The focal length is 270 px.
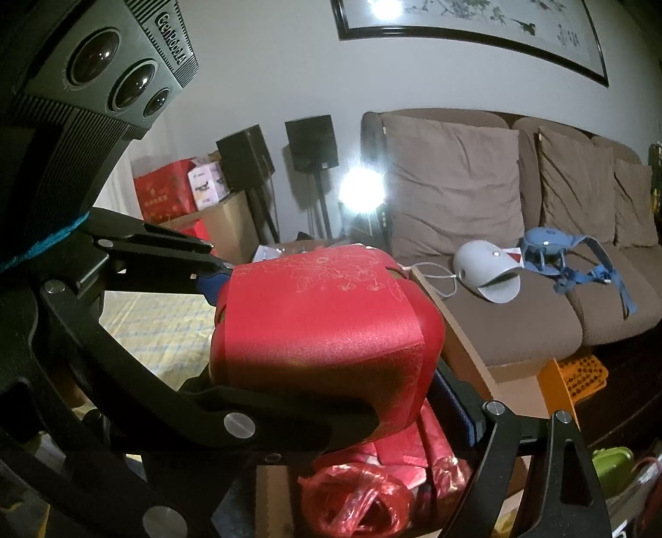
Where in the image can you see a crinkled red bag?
(361, 505)

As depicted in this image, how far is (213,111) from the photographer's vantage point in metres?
1.029

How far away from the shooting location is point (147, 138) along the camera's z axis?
0.909 metres

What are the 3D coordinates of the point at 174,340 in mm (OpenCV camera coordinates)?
(-284, 127, 407)

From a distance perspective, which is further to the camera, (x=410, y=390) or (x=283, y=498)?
(x=283, y=498)

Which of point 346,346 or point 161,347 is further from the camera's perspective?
point 161,347

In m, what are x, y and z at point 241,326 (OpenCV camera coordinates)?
(-0.025, 0.016, 0.070)

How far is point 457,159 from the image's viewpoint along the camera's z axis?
2.621ft

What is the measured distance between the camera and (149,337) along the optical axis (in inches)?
16.56

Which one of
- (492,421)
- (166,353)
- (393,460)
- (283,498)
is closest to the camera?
(492,421)

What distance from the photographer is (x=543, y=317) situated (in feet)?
1.765

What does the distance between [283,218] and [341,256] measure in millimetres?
1260

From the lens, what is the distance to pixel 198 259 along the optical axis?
0.109 m

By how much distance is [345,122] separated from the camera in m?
1.052

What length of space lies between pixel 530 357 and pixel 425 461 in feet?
1.578

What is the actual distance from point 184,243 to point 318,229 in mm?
1221

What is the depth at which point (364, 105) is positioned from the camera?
1000mm

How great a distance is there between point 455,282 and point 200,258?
2.382ft
